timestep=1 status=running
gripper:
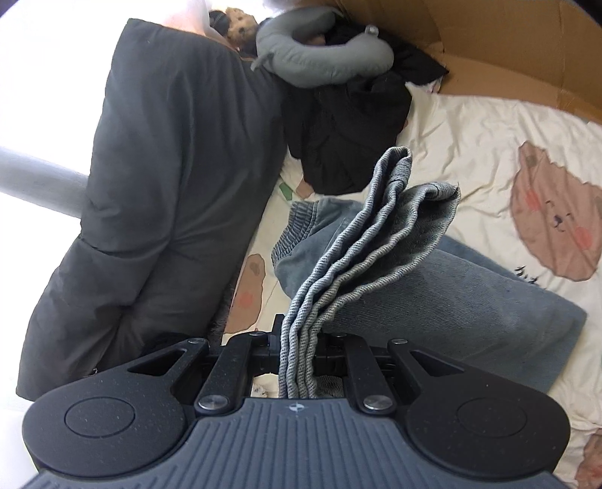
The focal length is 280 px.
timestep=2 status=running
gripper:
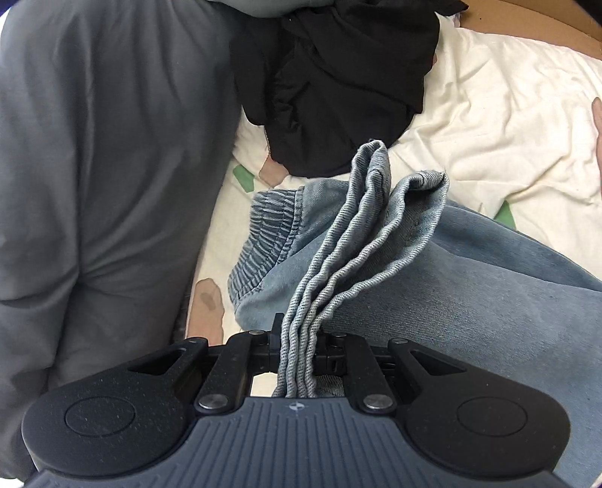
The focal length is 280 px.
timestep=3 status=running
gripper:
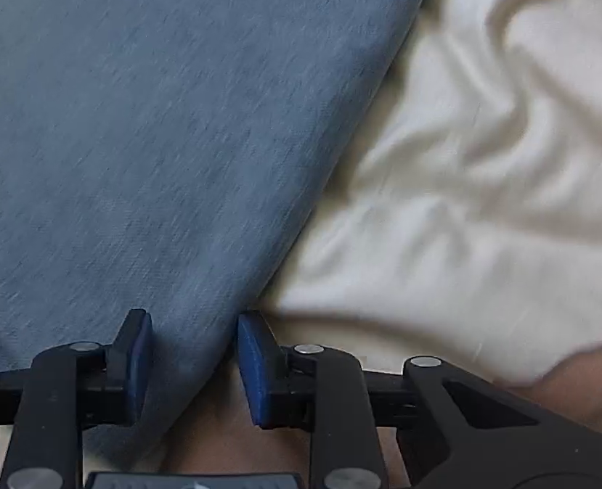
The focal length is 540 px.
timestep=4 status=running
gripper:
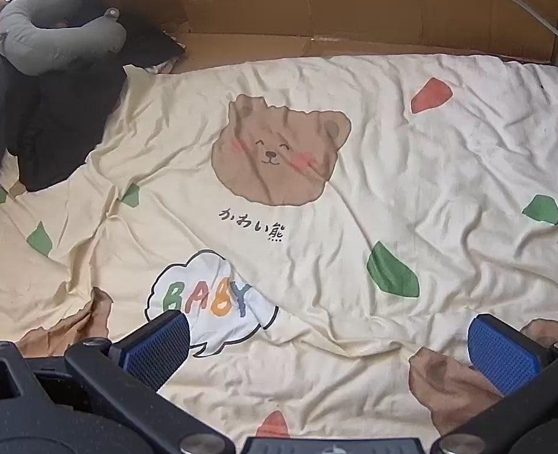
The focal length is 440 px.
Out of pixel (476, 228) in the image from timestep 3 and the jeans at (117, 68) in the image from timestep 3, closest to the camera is pixel (476, 228) in the image from timestep 3.
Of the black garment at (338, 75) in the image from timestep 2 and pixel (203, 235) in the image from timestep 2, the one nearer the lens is the black garment at (338, 75) in the image from timestep 2.
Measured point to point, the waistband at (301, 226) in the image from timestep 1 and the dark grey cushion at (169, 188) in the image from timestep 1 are 28 centimeters apart.
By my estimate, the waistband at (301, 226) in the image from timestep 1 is 48 centimeters from the camera.
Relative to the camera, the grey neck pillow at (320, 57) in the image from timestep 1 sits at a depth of 41 centimeters.
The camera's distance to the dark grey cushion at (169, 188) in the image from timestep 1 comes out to 51 centimeters.
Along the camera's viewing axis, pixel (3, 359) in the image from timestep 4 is 8 centimeters out.
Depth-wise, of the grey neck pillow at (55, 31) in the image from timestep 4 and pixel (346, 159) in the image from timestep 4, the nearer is pixel (346, 159) in the image from timestep 4.
